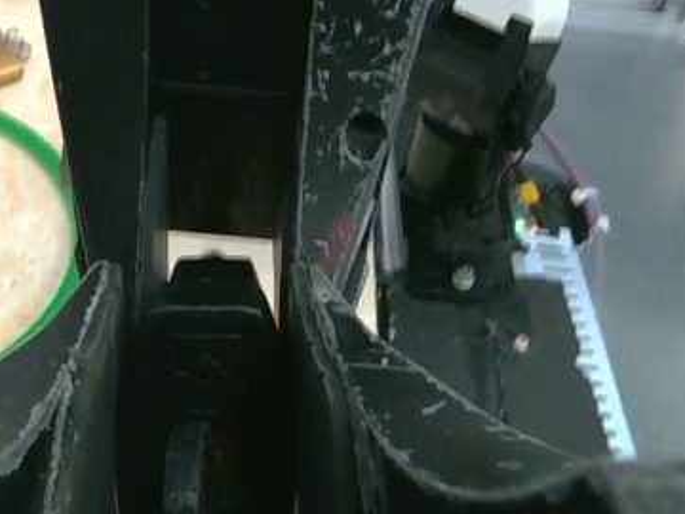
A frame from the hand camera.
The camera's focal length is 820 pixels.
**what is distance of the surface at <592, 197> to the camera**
61.1cm.

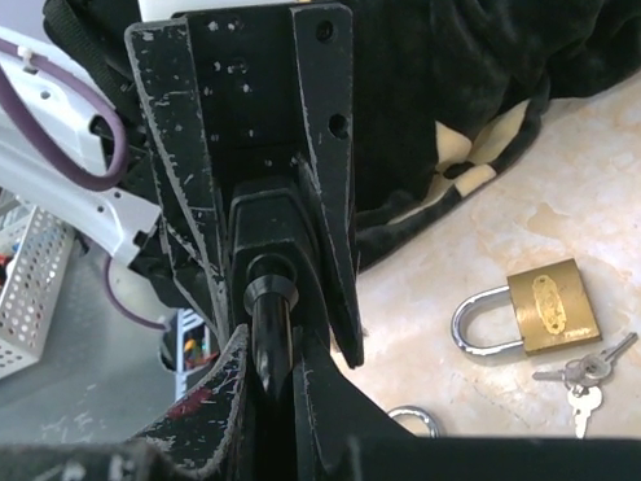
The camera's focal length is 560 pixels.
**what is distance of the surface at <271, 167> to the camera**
22.0cm.

